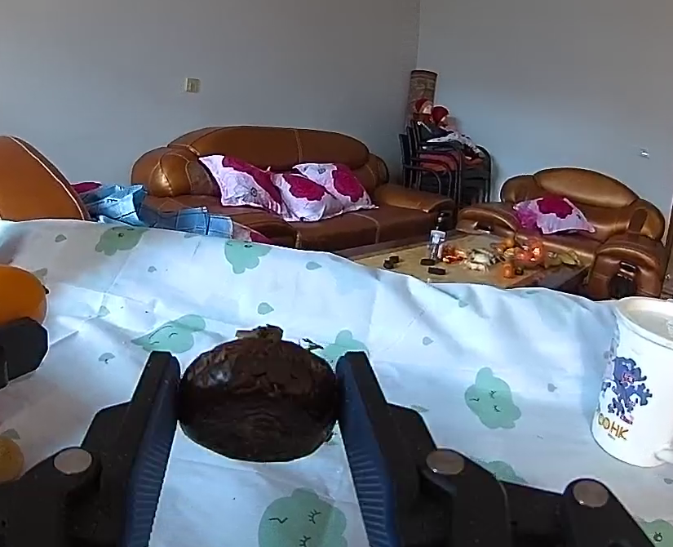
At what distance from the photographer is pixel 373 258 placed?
6.253 ft

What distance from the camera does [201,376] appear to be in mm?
110

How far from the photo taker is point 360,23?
3861 mm

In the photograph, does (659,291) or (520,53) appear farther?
(520,53)

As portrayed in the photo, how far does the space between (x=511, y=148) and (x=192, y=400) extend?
4464mm

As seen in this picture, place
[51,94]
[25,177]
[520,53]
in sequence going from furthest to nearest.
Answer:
[520,53] → [51,94] → [25,177]

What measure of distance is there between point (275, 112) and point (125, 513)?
11.637 feet

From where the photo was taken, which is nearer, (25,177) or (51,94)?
(25,177)

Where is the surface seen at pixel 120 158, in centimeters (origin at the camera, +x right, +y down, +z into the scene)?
(-121.5, -64.6, 259.8)

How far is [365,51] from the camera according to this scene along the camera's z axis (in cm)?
396.9

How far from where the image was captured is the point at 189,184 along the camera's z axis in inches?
98.32

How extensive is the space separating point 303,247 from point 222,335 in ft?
6.801

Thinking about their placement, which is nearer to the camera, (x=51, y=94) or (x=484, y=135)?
(x=51, y=94)

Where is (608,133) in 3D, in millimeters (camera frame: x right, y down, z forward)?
(2290, -1077, 3584)

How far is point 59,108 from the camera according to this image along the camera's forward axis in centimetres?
223.7

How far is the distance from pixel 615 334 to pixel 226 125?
3099mm

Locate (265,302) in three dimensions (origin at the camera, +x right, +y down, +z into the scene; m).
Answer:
(-0.061, 0.025, 0.433)

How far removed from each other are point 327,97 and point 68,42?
2.081 m

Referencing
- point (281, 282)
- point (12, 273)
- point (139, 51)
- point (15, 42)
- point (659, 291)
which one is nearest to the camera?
point (12, 273)

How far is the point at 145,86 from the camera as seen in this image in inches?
102.12

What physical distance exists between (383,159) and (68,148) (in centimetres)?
272.3

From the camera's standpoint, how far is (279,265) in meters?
0.449

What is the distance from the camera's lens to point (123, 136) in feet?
8.448
